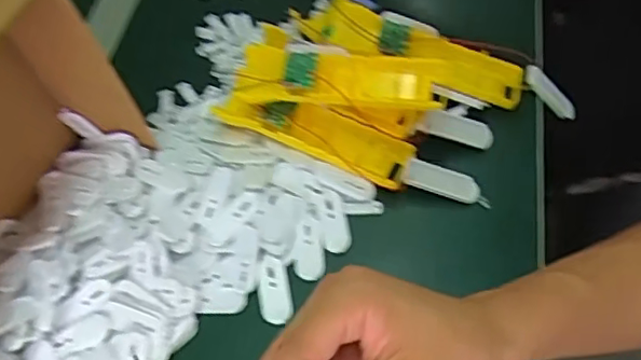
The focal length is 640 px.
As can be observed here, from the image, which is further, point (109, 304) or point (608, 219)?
point (608, 219)

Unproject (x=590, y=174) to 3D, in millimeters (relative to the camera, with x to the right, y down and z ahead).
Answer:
(306, -7, 718)

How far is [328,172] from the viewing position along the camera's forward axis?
49.7 cm

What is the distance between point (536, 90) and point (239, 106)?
0.25 metres

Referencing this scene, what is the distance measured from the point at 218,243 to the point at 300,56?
0.506ft

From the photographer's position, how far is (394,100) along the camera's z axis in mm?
474

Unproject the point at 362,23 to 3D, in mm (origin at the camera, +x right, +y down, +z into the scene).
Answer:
(34, -127, 516)

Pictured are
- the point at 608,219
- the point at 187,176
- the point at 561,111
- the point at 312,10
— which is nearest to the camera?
the point at 187,176

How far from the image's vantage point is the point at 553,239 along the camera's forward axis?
2.576 ft

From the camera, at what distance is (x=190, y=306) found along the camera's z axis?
446 mm

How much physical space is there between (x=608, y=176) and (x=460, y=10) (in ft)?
0.96

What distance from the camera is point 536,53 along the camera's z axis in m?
0.94

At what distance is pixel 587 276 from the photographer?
0.35 m

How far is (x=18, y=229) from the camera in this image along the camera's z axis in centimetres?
45.8

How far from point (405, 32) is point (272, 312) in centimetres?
24.7

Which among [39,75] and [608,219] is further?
[608,219]

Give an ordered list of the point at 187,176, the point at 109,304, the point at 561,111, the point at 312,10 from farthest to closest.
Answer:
the point at 312,10 → the point at 561,111 → the point at 187,176 → the point at 109,304

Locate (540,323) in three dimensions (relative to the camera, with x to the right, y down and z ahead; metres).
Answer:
(0.110, 0.072, 0.319)

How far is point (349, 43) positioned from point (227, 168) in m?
0.14

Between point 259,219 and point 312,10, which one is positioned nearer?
point 259,219

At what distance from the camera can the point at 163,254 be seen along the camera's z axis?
0.46 meters

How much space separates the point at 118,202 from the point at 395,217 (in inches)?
8.12

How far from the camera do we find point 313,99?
1.595 feet
